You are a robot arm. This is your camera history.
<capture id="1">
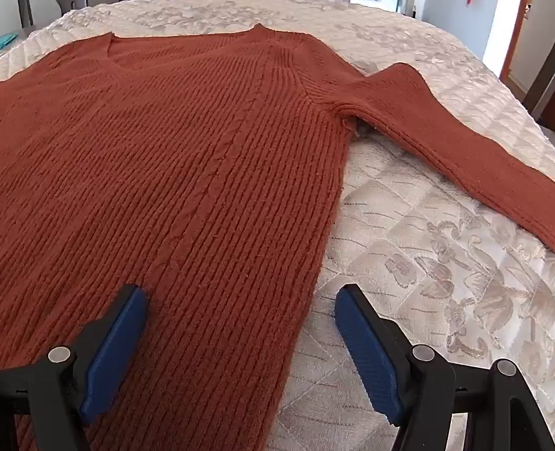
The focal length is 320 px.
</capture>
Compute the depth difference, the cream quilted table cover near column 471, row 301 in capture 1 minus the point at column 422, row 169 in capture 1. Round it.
-2 in

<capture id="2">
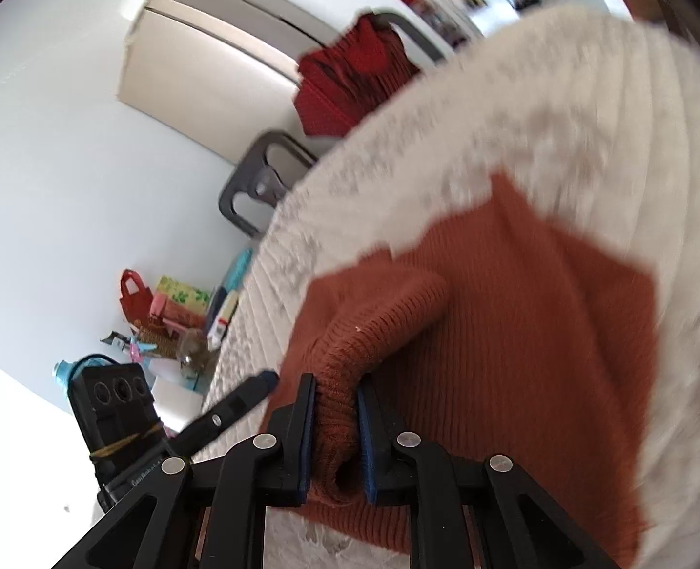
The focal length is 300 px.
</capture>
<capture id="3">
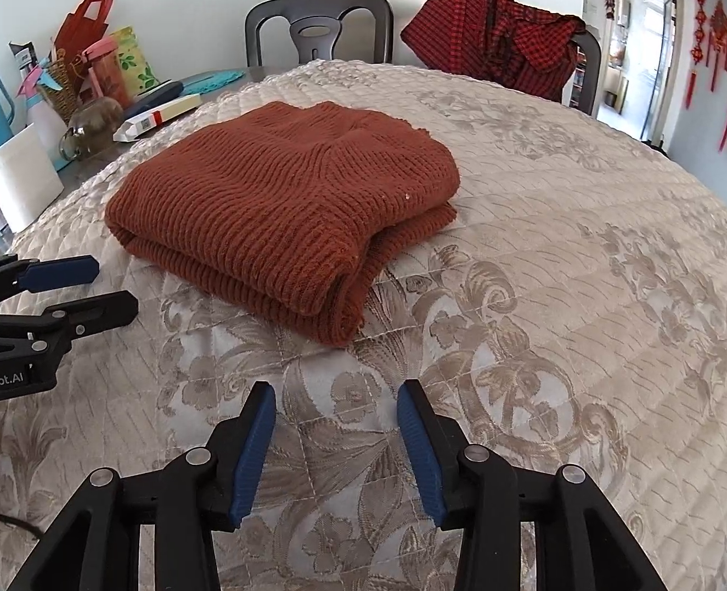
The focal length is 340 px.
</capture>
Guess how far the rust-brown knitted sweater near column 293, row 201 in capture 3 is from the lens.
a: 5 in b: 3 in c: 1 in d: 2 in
a: 5 in

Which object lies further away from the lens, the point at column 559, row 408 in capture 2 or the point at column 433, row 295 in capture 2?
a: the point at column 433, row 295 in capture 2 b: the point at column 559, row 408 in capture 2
a: the point at column 433, row 295 in capture 2

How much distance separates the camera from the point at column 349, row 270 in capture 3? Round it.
5 in

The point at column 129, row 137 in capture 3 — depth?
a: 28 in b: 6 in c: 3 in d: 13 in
d: 13 in

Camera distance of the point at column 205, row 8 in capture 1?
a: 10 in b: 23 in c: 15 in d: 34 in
c: 15 in

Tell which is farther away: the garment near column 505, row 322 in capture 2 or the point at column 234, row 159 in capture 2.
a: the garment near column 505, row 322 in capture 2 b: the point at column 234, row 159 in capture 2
b: the point at column 234, row 159 in capture 2

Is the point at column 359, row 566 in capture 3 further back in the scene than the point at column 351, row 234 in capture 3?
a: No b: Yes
a: No

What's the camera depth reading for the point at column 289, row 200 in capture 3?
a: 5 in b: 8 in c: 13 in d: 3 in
a: 5 in

